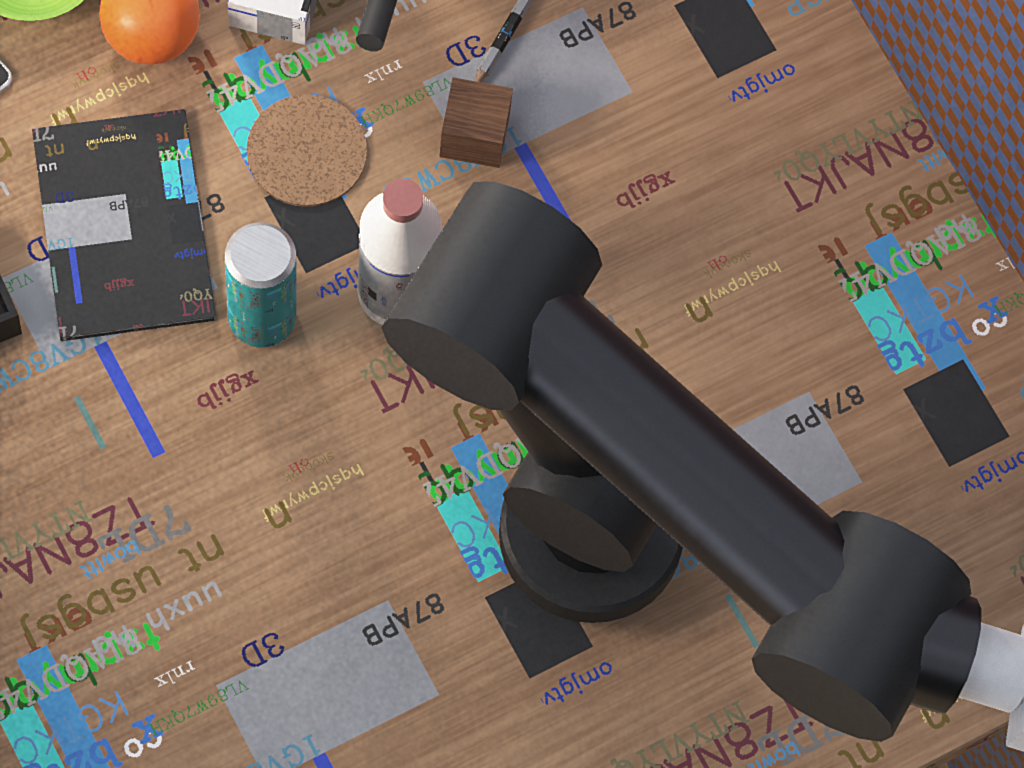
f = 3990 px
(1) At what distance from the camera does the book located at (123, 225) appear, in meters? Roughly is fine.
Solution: 3.1
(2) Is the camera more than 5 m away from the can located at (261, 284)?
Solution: No.
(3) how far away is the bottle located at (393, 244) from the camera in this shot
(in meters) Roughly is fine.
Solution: 3.0
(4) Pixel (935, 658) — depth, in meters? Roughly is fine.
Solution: 2.7
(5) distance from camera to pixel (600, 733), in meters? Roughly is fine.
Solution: 3.0
